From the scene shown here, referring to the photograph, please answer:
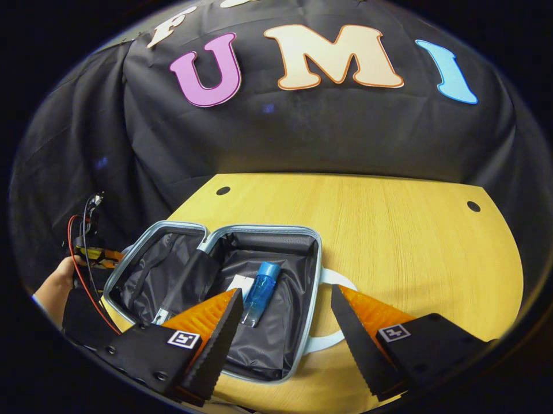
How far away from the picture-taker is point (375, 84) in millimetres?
366

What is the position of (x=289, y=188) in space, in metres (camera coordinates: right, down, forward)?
(0.042, -0.068, 0.605)

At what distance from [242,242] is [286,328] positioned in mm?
218

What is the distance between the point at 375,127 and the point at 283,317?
2.021ft

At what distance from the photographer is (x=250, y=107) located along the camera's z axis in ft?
1.704

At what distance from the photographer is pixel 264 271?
32.4cm

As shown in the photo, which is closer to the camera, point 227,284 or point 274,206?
point 227,284

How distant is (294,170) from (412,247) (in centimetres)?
48.3

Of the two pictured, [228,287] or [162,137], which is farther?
[162,137]

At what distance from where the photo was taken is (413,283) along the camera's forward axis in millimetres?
259

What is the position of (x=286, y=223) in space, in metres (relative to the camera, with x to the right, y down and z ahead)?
(0.026, 0.048, 0.474)

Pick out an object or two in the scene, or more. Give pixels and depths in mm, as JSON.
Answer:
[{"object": "suitcase", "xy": [214, 288], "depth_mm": 327}, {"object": "tabletop", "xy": [405, 230], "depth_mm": 371}, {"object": "blue bottle", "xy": [261, 294], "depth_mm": 296}]

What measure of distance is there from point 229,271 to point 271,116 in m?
0.521

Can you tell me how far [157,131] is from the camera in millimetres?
646

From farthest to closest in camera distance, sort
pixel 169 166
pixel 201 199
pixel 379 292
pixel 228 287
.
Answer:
1. pixel 169 166
2. pixel 201 199
3. pixel 228 287
4. pixel 379 292

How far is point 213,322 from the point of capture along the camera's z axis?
85mm

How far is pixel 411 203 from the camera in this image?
1.447ft

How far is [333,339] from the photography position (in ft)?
0.684
